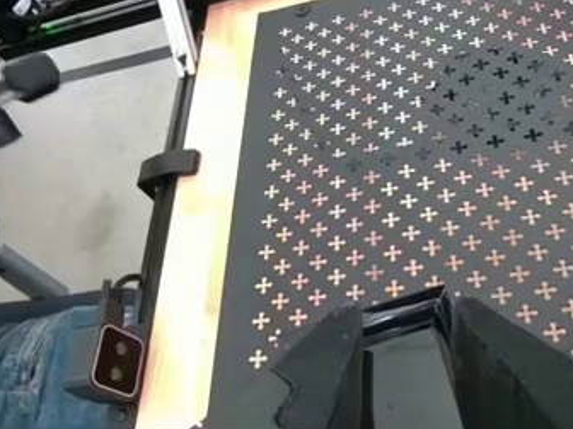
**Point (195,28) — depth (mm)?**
609 millimetres.

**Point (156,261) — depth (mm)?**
467 millimetres.

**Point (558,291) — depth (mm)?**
188 millimetres.

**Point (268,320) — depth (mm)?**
225 millimetres.

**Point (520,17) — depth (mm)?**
263 millimetres.

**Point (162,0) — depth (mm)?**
577 millimetres.

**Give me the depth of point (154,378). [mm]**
408 millimetres.

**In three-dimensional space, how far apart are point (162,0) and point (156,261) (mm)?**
276 millimetres.

